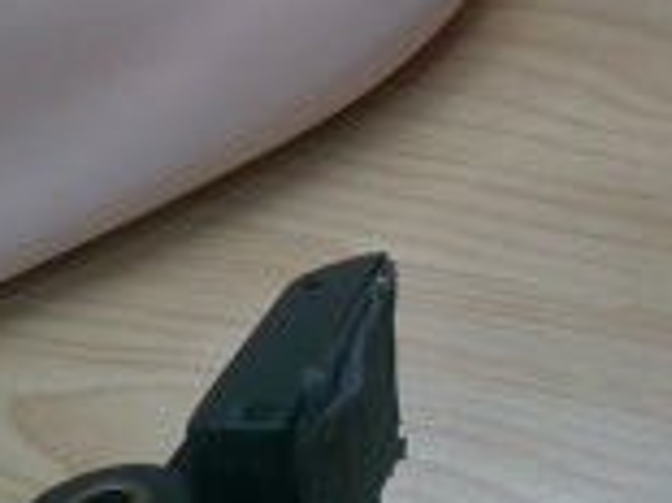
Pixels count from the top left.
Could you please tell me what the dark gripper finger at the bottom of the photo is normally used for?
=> Gripping and holding objects
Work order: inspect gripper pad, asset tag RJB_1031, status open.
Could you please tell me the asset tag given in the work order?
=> RJB_1031
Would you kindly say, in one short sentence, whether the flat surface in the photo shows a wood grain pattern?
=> Yes, the surface shows a wood grain pattern.
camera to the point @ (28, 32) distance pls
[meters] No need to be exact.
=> 0.18 meters
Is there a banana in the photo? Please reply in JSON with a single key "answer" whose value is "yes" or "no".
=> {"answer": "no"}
